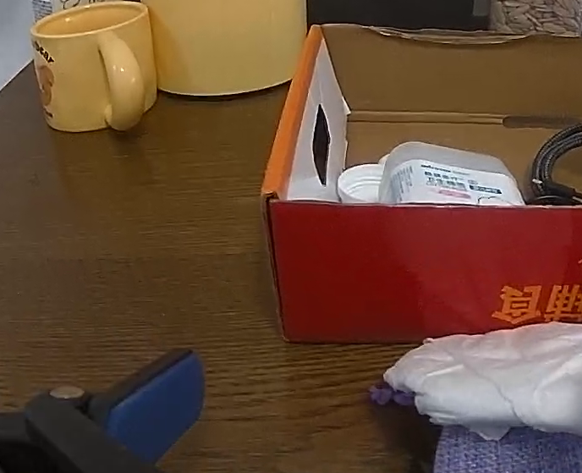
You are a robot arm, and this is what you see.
3D distance between the spot at pixel (57, 442) and the spot at pixel (341, 128)	353 millimeters
more distant of the spot at pixel (419, 380) / the spot at pixel (68, 164)	the spot at pixel (68, 164)
the spot at pixel (307, 294)/the spot at pixel (341, 128) closer to camera	the spot at pixel (307, 294)
deeper object, the spot at pixel (319, 42) vs the spot at pixel (57, 442)	the spot at pixel (319, 42)
distance from camera to the spot at pixel (127, 316)	291 millimeters
the spot at pixel (68, 164) to the spot at pixel (319, 42) dist	192 millimeters
